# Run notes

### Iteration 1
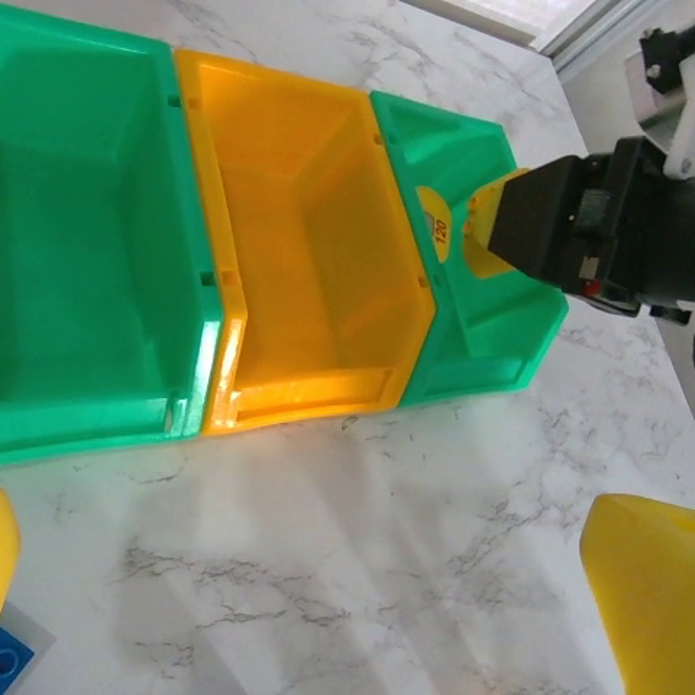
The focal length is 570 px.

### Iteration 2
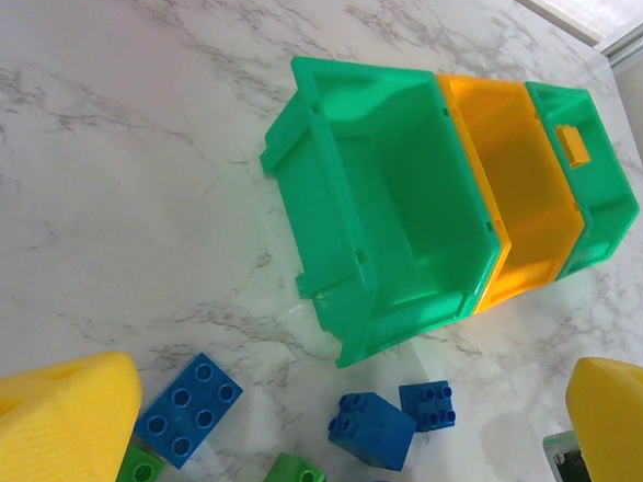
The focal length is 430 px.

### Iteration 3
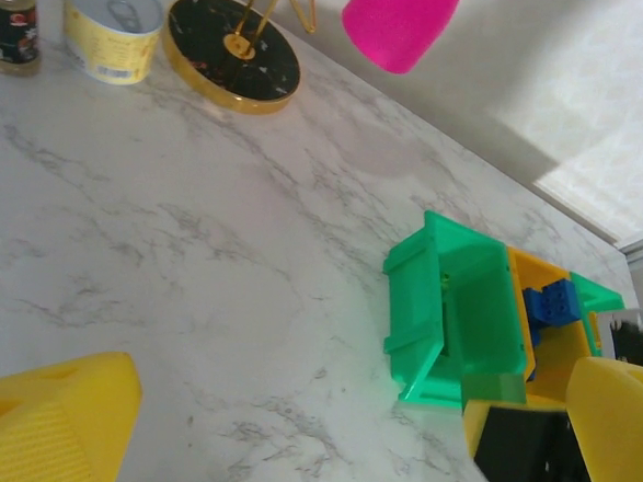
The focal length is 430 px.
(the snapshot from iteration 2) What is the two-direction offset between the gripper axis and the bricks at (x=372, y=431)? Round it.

right 1 cm; down 15 cm

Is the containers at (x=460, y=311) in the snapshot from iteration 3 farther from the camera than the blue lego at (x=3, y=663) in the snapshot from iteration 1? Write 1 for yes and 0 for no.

1

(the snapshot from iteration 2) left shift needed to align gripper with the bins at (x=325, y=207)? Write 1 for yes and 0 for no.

1

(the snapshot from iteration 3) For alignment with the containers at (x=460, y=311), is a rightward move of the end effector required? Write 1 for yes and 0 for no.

1

